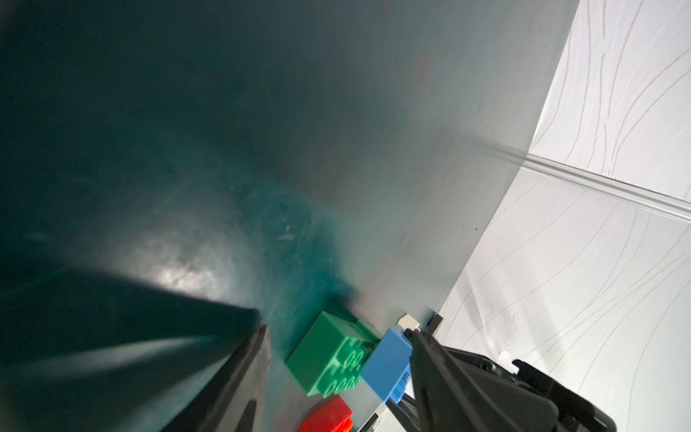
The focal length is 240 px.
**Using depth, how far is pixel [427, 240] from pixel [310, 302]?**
15.3 cm

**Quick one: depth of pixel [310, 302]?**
11.6 cm

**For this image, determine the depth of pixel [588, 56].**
38.7 cm

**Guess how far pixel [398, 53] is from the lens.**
8.6 cm

